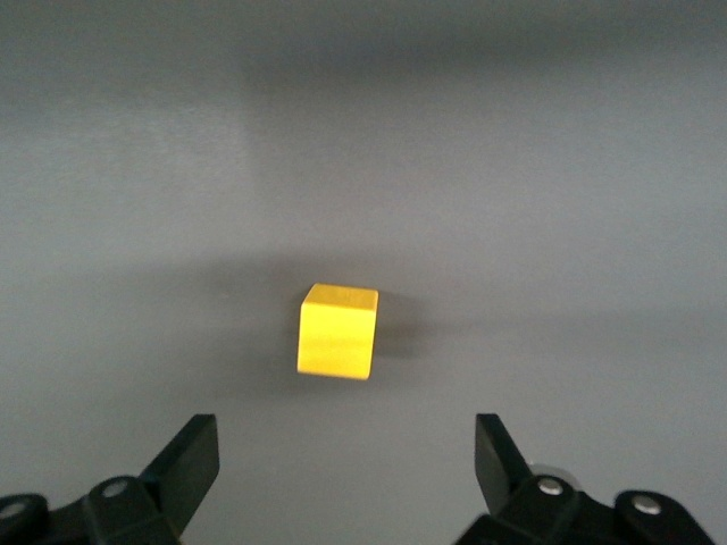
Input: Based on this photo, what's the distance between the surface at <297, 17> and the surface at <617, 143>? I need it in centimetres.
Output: 23.6 cm
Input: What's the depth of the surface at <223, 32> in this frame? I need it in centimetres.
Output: 29.6 cm
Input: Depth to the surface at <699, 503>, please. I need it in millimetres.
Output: 362 mm
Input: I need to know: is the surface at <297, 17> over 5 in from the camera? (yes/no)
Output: Yes
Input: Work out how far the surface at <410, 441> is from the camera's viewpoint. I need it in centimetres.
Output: 35.8 cm
